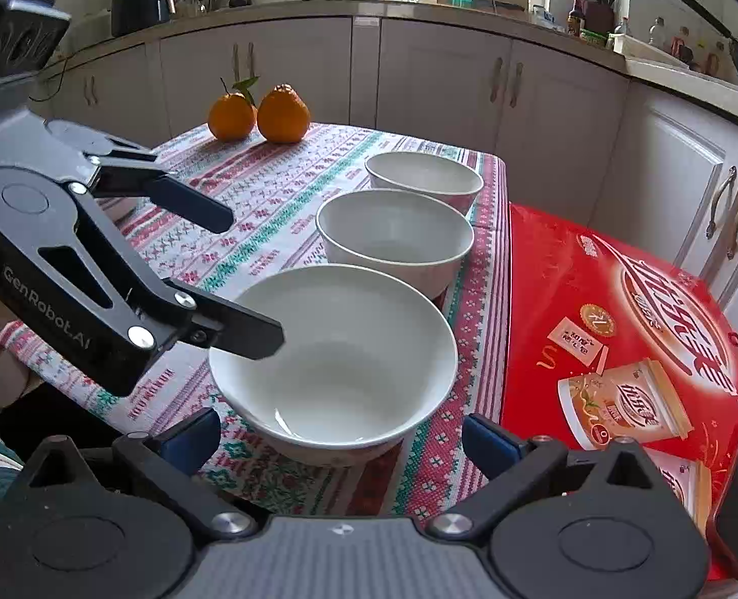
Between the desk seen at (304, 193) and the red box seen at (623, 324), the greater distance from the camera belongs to the desk.
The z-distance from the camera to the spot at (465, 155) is 556 mm.
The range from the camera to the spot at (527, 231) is 397 mm.
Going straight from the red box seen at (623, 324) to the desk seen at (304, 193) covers 355 mm.
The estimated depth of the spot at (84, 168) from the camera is 114 mm.
